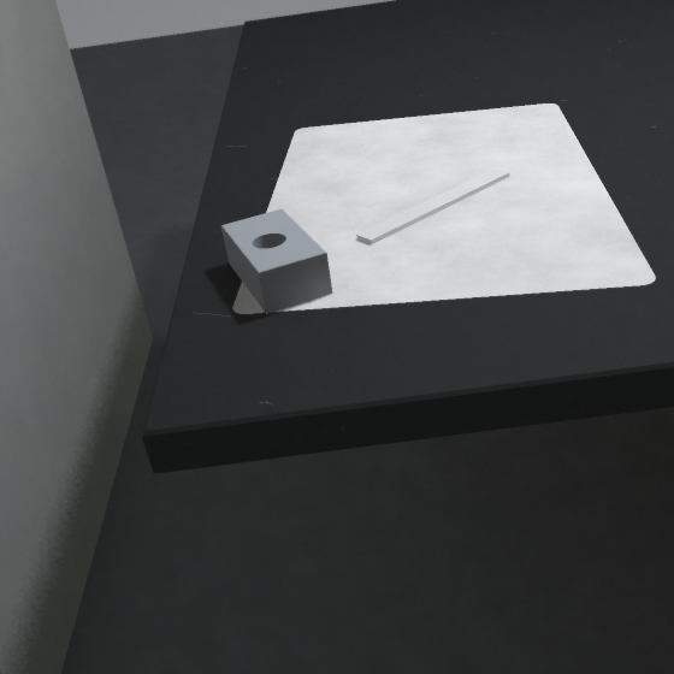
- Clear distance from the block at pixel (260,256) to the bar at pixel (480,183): 4.6 centimetres
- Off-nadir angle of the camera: 58°
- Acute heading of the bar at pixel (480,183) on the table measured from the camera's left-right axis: 40°
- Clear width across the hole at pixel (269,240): 2.3 centimetres
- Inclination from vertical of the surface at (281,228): 88°
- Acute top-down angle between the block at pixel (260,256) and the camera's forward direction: 18°
